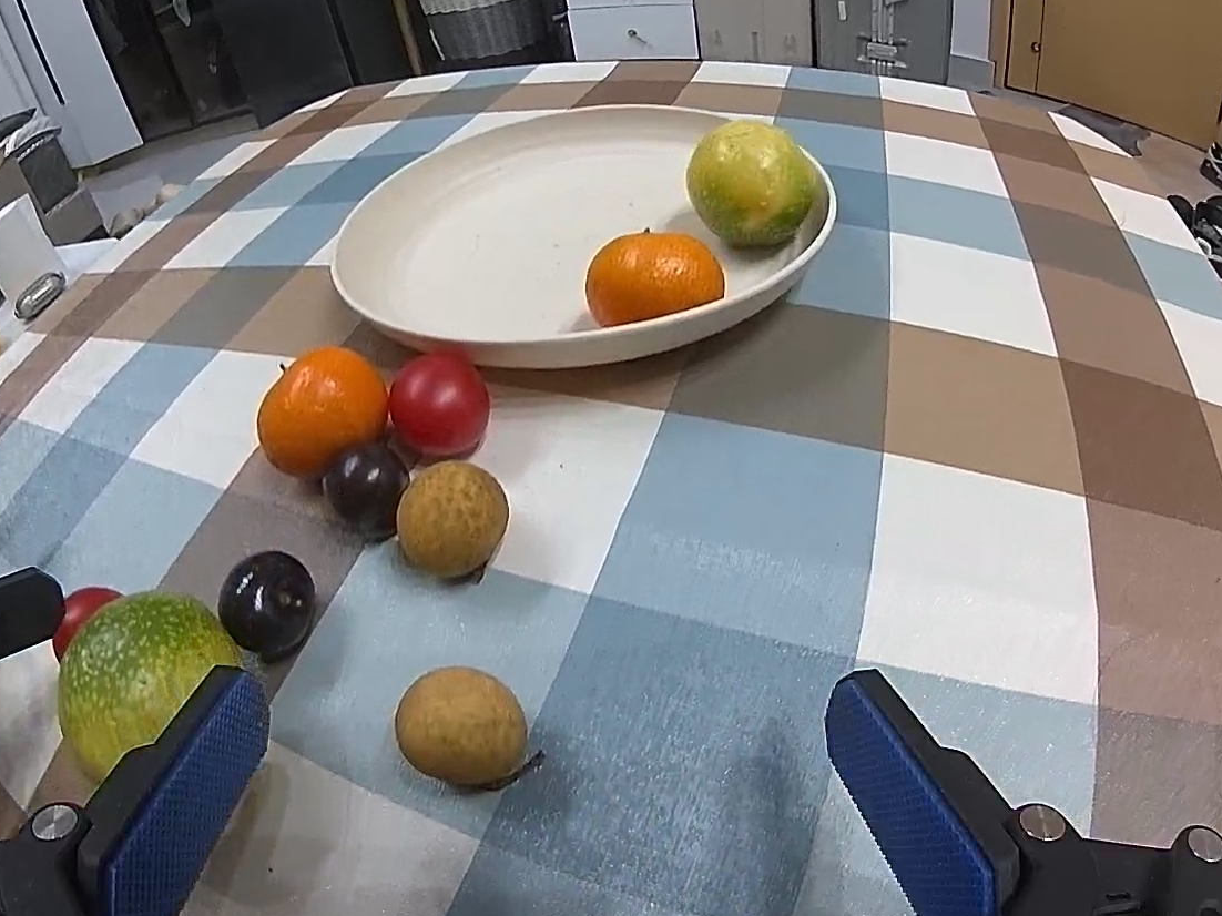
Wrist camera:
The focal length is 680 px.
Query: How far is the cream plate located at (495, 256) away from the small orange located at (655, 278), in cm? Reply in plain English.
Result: The 3D distance between the cream plate located at (495, 256) and the small orange located at (655, 278) comes to 10.4 cm.
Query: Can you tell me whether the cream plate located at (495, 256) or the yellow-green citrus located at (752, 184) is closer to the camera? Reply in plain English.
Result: Out of the cream plate located at (495, 256) and the yellow-green citrus located at (752, 184), closest to the camera is the yellow-green citrus.
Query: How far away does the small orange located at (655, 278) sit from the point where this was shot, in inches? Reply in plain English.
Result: The small orange located at (655, 278) sits 7.2 in from the camera.
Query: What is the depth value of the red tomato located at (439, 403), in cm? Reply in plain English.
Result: The depth of the red tomato located at (439, 403) is 18.1 cm.
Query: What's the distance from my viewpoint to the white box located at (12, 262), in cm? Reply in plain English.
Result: From where the picture was taken, the white box located at (12, 262) is about 61.0 cm away.
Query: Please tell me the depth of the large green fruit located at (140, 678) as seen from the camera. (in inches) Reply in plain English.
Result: The large green fruit located at (140, 678) appears at a camera distance of 4.7 in.
